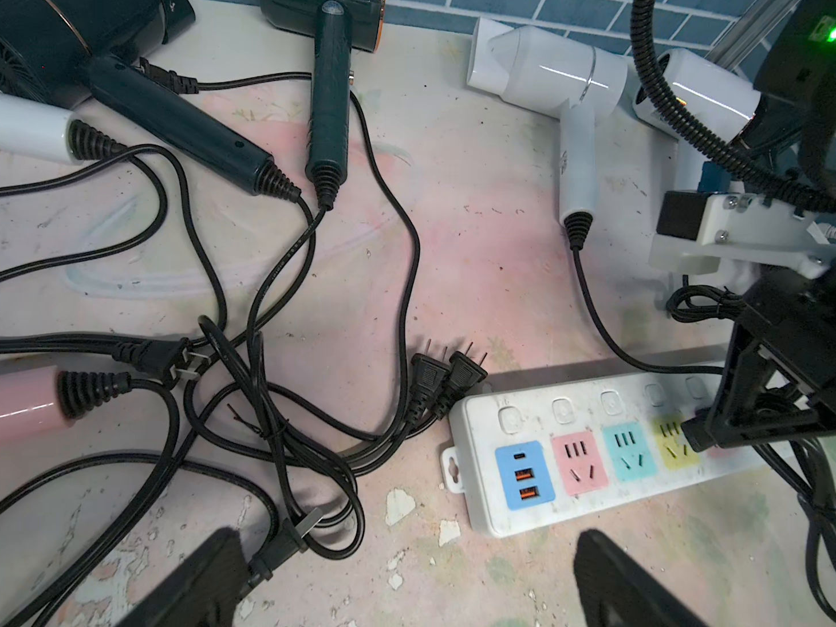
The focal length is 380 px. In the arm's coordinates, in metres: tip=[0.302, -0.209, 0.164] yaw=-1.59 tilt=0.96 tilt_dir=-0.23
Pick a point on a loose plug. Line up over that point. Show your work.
Loose plug: pixel (288, 538)
Going straight down, the gripper lands at: (340, 524)
Offset right in the image: about -0.027 m
Offset up in the image: about -0.006 m
Image right, in the arm's axes = (cos(yaw), sin(yaw)) = (cos(-1.59), sin(-1.59)) = (-0.019, -1.000)
Image up, in the arm's axes = (-sin(yaw), cos(yaw)) = (1.000, -0.019)
Move = offset right * image right + offset up * image up = -0.027 * (-0.019, -1.000) + (-0.006) * (1.000, -0.019) = (-0.005, 0.027) m
Target = tip + move = (0.302, -0.209) + (-0.005, 0.027) = (0.297, -0.182) m
Distance to move = sqrt((-0.005)^2 + 0.027^2) = 0.027 m
Lined up to begin with (within 0.02 m)? 0.027 >= 0.02, so no
